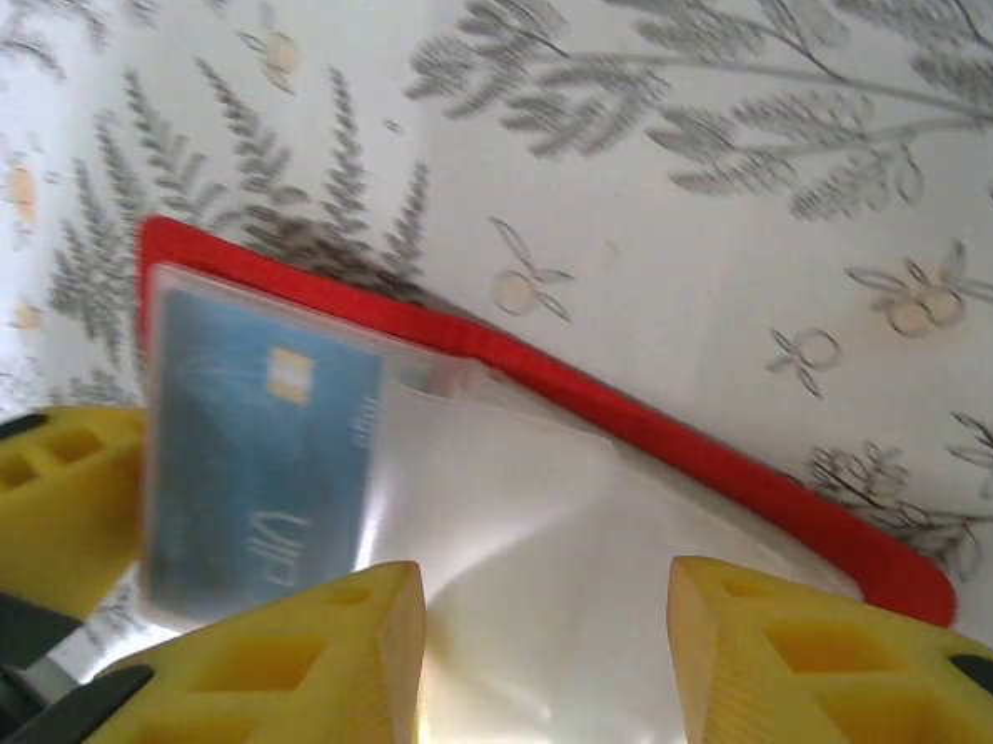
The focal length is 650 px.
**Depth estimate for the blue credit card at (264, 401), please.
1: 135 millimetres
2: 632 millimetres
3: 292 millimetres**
1

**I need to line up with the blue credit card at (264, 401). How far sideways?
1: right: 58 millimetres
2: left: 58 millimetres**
2

